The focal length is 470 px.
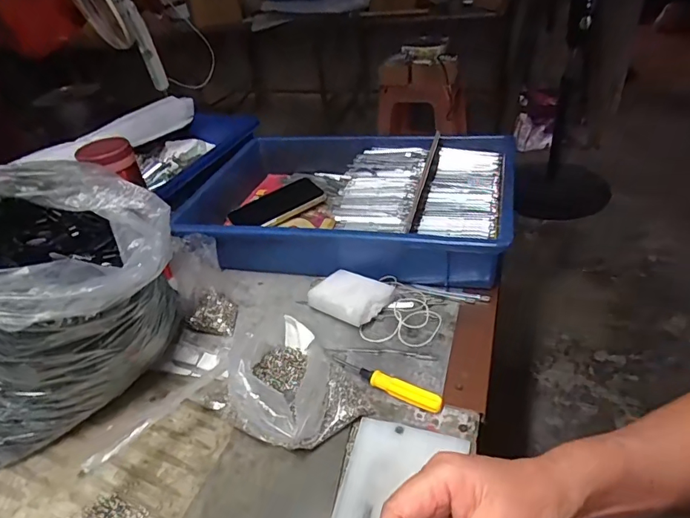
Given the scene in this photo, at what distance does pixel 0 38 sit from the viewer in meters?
1.860

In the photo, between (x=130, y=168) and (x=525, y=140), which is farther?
(x=525, y=140)

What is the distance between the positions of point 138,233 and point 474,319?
357mm

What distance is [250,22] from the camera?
2007 millimetres

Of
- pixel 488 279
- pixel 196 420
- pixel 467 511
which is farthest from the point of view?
pixel 488 279

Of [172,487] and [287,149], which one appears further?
[287,149]

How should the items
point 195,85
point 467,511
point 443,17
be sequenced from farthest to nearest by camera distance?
1. point 195,85
2. point 443,17
3. point 467,511

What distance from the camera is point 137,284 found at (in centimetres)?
37.0

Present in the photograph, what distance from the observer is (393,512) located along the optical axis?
0.813 feet

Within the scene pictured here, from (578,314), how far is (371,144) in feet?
2.863

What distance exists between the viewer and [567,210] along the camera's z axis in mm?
1703

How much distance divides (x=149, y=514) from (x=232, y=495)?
0.068 metres

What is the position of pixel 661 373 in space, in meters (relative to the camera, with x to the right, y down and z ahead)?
(0.758, 0.273, 1.116)

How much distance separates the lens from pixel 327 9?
1763mm

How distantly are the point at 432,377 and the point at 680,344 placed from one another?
102.5cm

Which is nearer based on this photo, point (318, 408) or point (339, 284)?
point (318, 408)

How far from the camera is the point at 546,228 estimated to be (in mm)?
1587

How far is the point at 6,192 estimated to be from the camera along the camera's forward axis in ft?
1.290

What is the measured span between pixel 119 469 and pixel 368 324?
0.269 m

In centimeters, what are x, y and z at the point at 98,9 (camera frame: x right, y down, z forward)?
(-80.3, -81.3, 152.2)

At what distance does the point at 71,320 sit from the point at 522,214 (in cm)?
162.9

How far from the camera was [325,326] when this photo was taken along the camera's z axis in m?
0.527

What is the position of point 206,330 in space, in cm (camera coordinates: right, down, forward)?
(-15.8, 8.2, 53.3)
